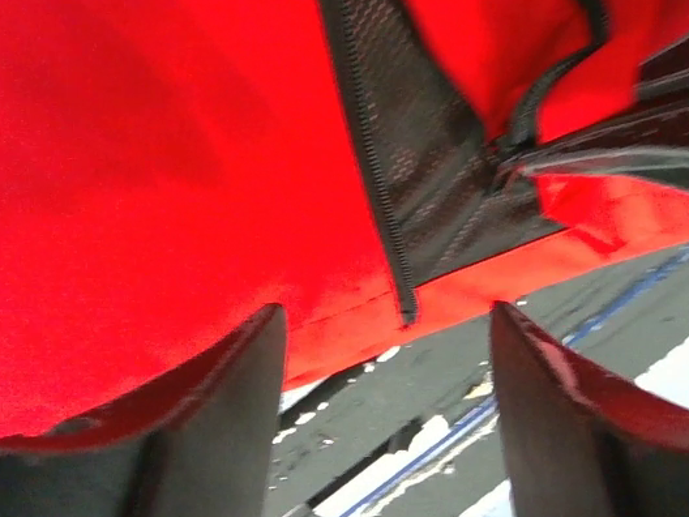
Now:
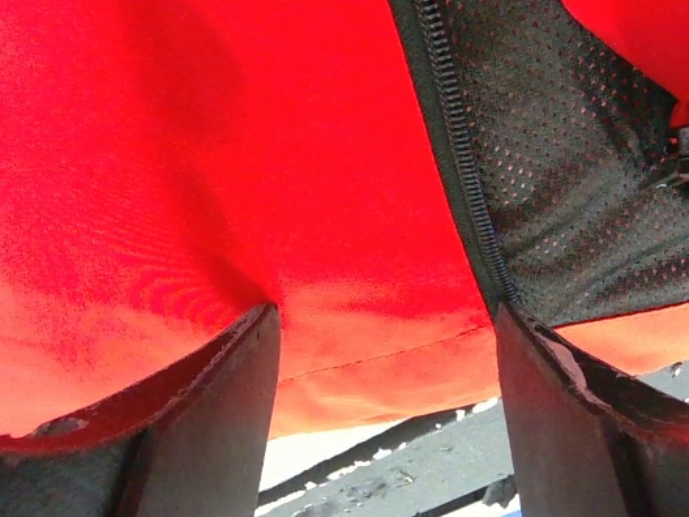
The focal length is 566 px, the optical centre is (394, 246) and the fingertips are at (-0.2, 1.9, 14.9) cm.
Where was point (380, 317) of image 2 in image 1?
[309, 287]
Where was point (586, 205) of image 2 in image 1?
[444, 183]
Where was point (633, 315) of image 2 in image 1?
[483, 262]
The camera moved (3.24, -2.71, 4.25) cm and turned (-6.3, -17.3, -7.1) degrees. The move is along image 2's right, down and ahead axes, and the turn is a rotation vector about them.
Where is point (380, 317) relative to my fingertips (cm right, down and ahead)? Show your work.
In image 1: (309, 287)
Lens distortion: small
Corrected for the turn = (309, 287) rotated by (6.3, 17.3, 7.1) degrees = (480, 224)
Shift in x = 480 − 380 = 100 px
Pixels from centre = 480 − 394 = 86 px
Depth = (focal length × move right − pixels from centre × move ahead) / shift = (566 × 3.24 − 86 × 4.25) / 100 = (1833.84 − 365.5) / 100 = 1468.34 / 100 = 14.7 cm
Right of the camera = (x − centre x) × depth / focal length = (380 − 394) × 14.7 / 566 = -0.4 cm
Down from the camera = (y − centre y) × depth / focal length = (317 − 246) × 14.7 / 566 = 1.8 cm
From the fingertips = (right, down, depth) − fingertips = (-0.4, 1.8, 14.7) − (-0.2, 1.9, 14.9) = (-0.2, -0.1, -0.2) cm
Between the fingers? yes
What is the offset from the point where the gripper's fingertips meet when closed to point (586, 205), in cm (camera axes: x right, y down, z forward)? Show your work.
In image 1: (444, 183)
Lens distortion: small
Corrected for the turn = (444, 183) rotated by (6.3, 17.3, 7.1) degrees = (642, 130)
Shift in y = 130 − 205 = -75 px
Pixels from centre = 130 − 246 = -116 px
Depth = (focal length × move down − pixels from centre × move ahead) / shift = (566 × (-2.71) − (-116) × 4.25) / (-75) = (-1533.86 − (-493)) / (-75) = -1040.86 / (-75) = 13.9 cm
Right of the camera = (x − centre x) × depth / focal length = (586 − 394) × 13.9 / 566 = 4.7 cm
Down from the camera = (y − centre y) × depth / focal length = (205 − 246) × 13.9 / 566 = -1.0 cm
From the fingertips = (right, down, depth) − fingertips = (4.7, -1.0, 13.9) − (-0.2, 1.9, 14.9) = (4.9, -2.9, -1.0) cm
Between the fingers? no
